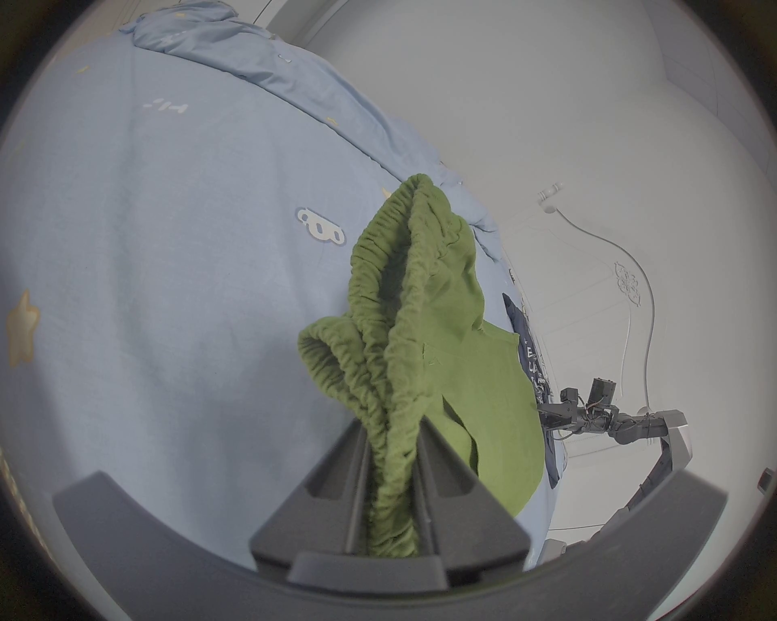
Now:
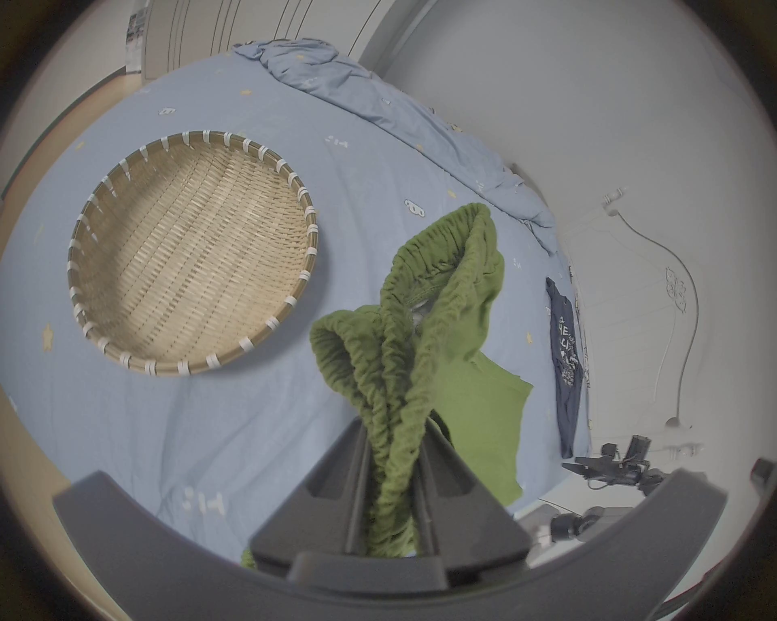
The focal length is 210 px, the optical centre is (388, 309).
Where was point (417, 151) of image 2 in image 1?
[328, 127]
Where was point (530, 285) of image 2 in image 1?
[495, 314]
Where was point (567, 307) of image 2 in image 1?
[523, 321]
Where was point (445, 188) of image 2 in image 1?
[376, 185]
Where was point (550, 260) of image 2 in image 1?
[496, 267]
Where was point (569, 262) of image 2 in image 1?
[508, 264]
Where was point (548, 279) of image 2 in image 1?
[504, 296]
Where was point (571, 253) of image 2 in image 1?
[509, 254]
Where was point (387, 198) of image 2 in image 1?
[249, 211]
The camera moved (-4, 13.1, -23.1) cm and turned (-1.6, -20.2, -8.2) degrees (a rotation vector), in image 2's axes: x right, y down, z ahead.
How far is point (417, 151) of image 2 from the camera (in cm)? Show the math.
Same point in image 1: (328, 127)
Lens distortion: too large to triangulate
Estimated depth ≈ 52.4 cm
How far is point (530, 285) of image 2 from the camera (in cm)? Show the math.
Same point in image 1: (495, 314)
Lens distortion: too large to triangulate
Estimated depth ≈ 61.3 cm
